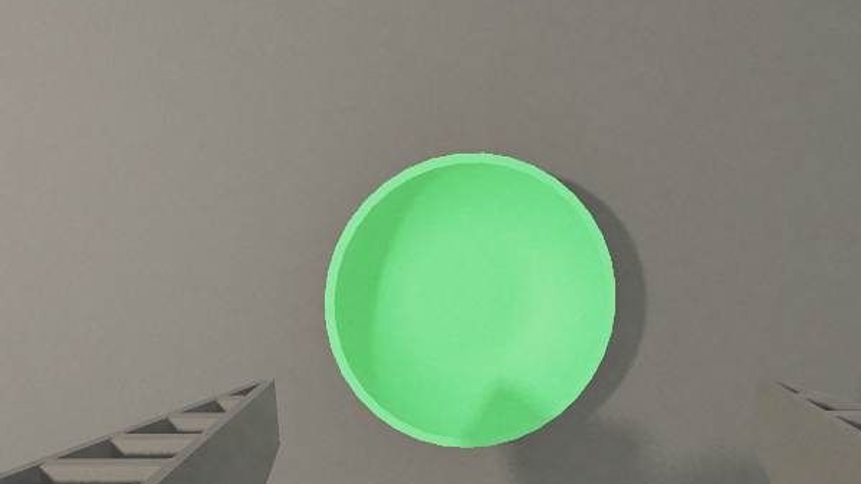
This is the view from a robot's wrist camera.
To point straight at point (840, 185), the robot's hand shifts in its camera picture up.
Moving straight along its axis, the tool tip reaches the level of the bowl seen at (470, 300) after 0.110 meters.
The lateral correction needed for point (706, 246) is to the right.
In this image, the depth of point (132, 293) is roughly 0.261 meters.
The off-center distance of point (840, 185) from the gripper centerline is 0.138 meters right.
Compared with the fingertips, the bowl seen at (470, 300) sits off to the side by 0.010 meters left.
Looking down the gripper's axis, the fingertips are behind point (706, 246) by 0.136 meters.
The forward distance from the fingertips along the gripper's pointing direction to point (840, 185) is 0.151 meters.
